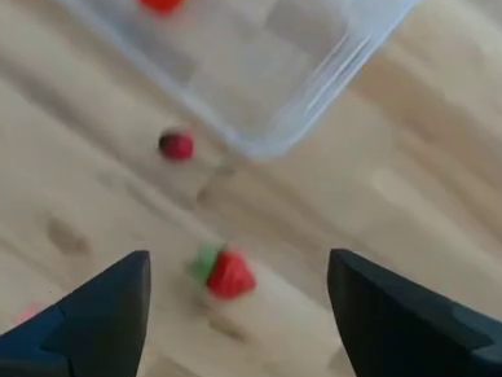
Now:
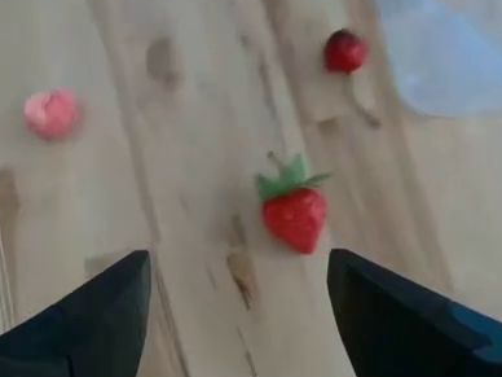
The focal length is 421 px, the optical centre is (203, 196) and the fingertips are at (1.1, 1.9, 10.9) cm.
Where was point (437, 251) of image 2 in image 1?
[329, 224]
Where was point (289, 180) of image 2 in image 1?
[208, 253]
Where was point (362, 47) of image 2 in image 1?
[184, 137]
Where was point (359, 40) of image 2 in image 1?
[179, 136]
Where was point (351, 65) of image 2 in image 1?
[187, 153]
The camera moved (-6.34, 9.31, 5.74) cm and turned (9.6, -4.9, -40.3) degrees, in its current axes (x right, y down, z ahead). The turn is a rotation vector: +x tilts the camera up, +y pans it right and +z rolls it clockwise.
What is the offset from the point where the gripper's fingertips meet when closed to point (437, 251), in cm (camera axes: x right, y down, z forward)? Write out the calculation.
In image 1: (329, 224)
Lens distortion: small
With the camera's turn undone = (329, 224) rotated by (-9.6, 4.9, 40.3) degrees = (296, 386)
Shift in x = 296 - 437 = -141 px
Pixels from centre = 296 - 203 = 93 px
Depth = (focal length * move right - pixels from centre * move ahead) / shift = (421 * (-6.34) - 93 * 5.74) / (-141) = (-2669.14 - 533.82) / (-141) = -3202.96 / (-141) = 22.7 cm
Right of the camera = (x - centre x) * depth / focal length = (437 - 203) * 22.7 / 421 = 12.6 cm
Down from the camera = (y - centre y) * depth / focal length = (251 - 196) * 22.7 / 421 = 3.0 cm
Offset = (right, down, depth) - fingertips = (12.6, 3.0, 22.7) - (1.1, 1.9, 10.9) = (11.5, 1.1, 11.8) cm
Between the fingers? no
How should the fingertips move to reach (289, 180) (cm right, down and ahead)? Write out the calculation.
In image 1: (208, 253)
Lens distortion: small
With the camera's turn undone = (208, 253) rotated by (-9.6, 4.9, 40.3) degrees = (178, 323)
Shift in y = 323 - 180 = 143 px
Pixels from centre = 323 - 196 = 127 px
Depth = (focal length * move down - pixels from centre * move ahead) / shift = (421 * 9.31 - 127 * 5.74) / 143 = (3919.51 - 728.98) / 143 = 3190.53 / 143 = 22.3 cm
Right of the camera = (x - centre x) * depth / focal length = (289 - 203) * 22.3 / 421 = 4.6 cm
Down from the camera = (y - centre y) * depth / focal length = (180 - 196) * 22.3 / 421 = -0.8 cm
Offset = (right, down, depth) - fingertips = (4.6, -0.8, 22.3) - (1.1, 1.9, 10.9) = (3.5, -2.7, 11.4) cm
Between the fingers? no
